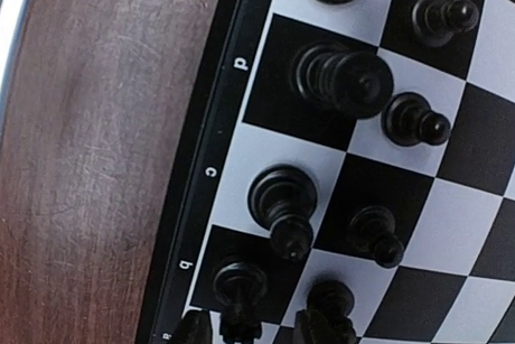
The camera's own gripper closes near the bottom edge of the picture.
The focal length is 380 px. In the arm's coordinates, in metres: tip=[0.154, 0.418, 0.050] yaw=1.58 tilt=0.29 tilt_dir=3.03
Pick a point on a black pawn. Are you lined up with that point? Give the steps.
Black pawn: at (411, 123)
Going straight down, the gripper lands at: (252, 329)
Error right in the image ≈ 0.043 m
Error up in the image ≈ 0.054 m
Image right, in the arm's axes = (cos(yaw), sin(yaw)) = (cos(1.58), sin(1.58)) = (-0.009, 1.000)
Image up, in the arm's axes = (-sin(yaw), cos(yaw)) = (-1.000, -0.009)
Move = error right · image right + error up · image up = 0.043 · (-0.009, 1.000) + 0.054 · (-1.000, -0.009) = (-0.054, 0.043) m
Target = tip + move = (0.154, 0.418) + (-0.054, 0.043) = (0.100, 0.461) m
Distance to move = √((-0.054)² + 0.043²) = 0.069 m
Lined up (within 0.02 m)? 0.069 ≥ 0.02, so no
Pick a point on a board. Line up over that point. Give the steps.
Board: at (488, 297)
Going straight down, the gripper lands at: (252, 329)
Error right in the image ≈ 0.094 m
Error up in the image ≈ -0.017 m, after correcting for the viewing angle (in raw pixels, the point is above the landing spot)
Image right, in the arm's axes = (cos(yaw), sin(yaw)) = (cos(1.58), sin(1.58)) = (-0.009, 1.000)
Image up, in the arm's axes = (-sin(yaw), cos(yaw)) = (-1.000, -0.009)
Move = error right · image right + error up · image up = 0.094 · (-0.009, 1.000) + (-0.017) · (-1.000, -0.009) = (0.016, 0.094) m
Target = tip + move = (0.154, 0.418) + (0.016, 0.094) = (0.170, 0.512) m
Distance to move = √(0.016² + 0.094²) = 0.095 m
Lined up before the move (within 0.02 m)? 0.095 ≥ 0.02, so no
